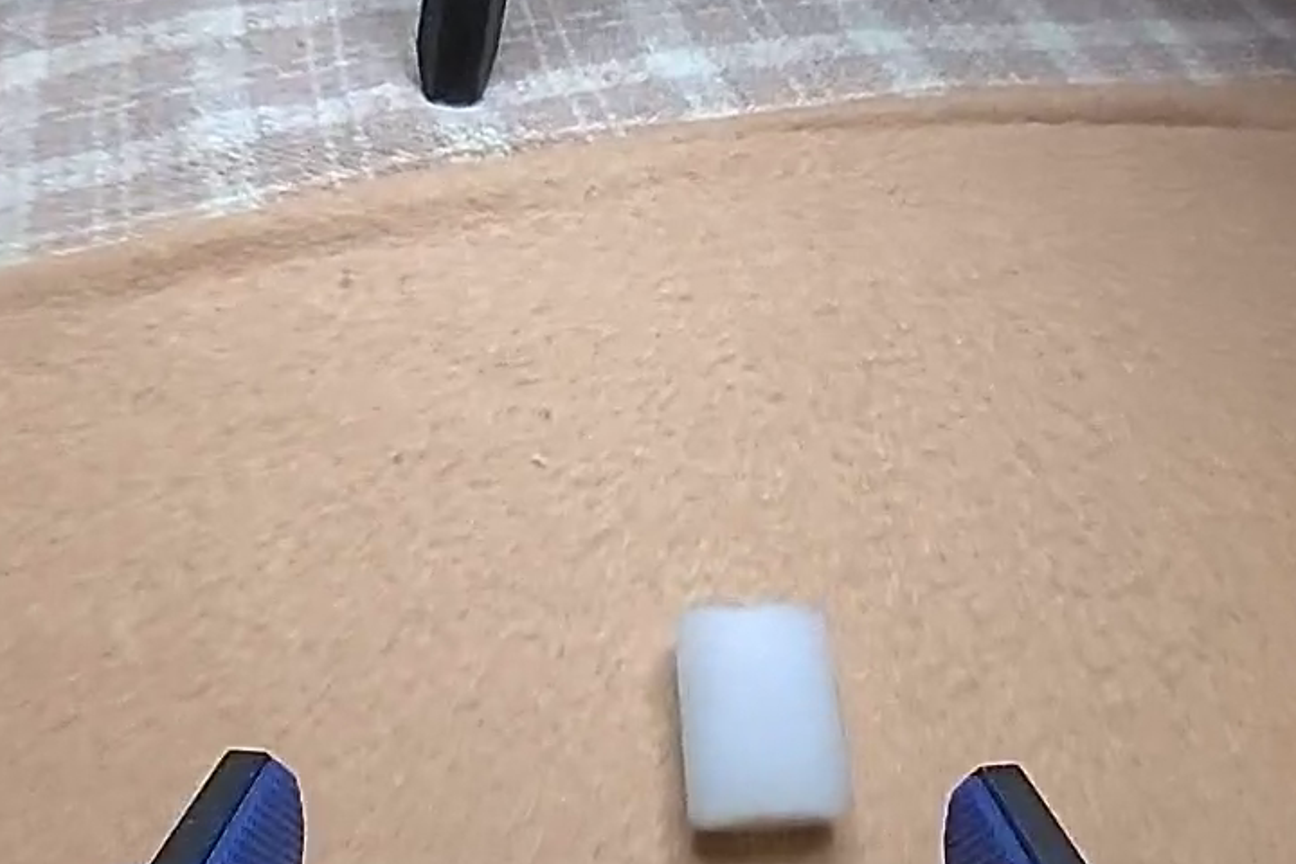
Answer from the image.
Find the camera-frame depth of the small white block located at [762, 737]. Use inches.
I'd say 5.6 inches.
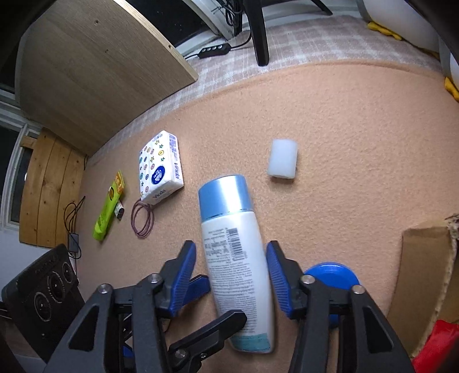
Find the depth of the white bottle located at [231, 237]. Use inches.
I'd say 4.5 inches.
